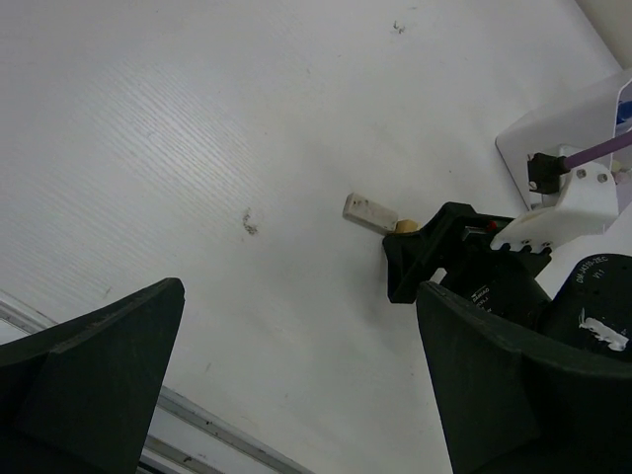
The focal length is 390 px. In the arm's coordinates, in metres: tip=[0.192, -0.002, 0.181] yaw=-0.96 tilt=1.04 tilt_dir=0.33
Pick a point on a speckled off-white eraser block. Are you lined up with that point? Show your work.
Speckled off-white eraser block: at (365, 212)
Going straight down, the gripper lands at: (212, 284)
Gap right in the image ≈ 0.135 m
Gap up in the image ≈ 0.065 m
Image right, in the arm's axes = (cos(yaw), sin(yaw)) = (cos(-0.96), sin(-0.96)) = (0.574, -0.819)
Image up, in the arm's axes = (-sin(yaw), cos(yaw)) = (0.819, 0.574)
Move = gap right * image right + gap up * image up = 0.135 * (0.574, -0.819) + 0.065 * (0.819, 0.574) = (0.131, -0.073) m
Goal = tip + move = (0.192, -0.002) + (0.131, -0.073) = (0.323, -0.075) m
Distance to move = sqrt(0.131^2 + (-0.073)^2) = 0.150 m
Lined up (within 0.02 m)? 0.150 >= 0.02, so no
